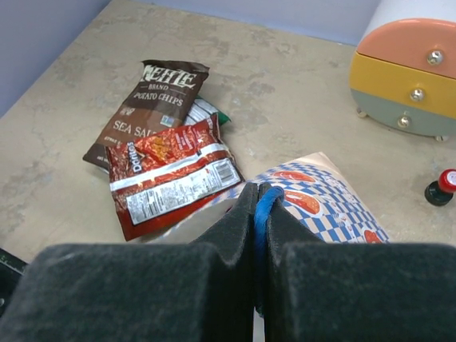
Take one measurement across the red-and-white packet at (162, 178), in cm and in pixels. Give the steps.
Actual size ~ 22.3 cm
Endpoints: (112, 195), (231, 156)
Size in the image = sqrt((231 - 112)**2 + (195 - 156)**2) = 125 px
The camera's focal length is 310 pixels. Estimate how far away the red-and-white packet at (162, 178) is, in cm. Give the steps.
Distance = focal length * actual size / size in the image = 310 * 22.3 / 125 = 55.3 cm
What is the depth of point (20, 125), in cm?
73.2
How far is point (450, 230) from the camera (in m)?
0.52
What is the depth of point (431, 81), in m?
0.47
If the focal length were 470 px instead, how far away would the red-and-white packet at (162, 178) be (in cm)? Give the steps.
Distance = focal length * actual size / size in the image = 470 * 22.3 / 125 = 83.8 cm
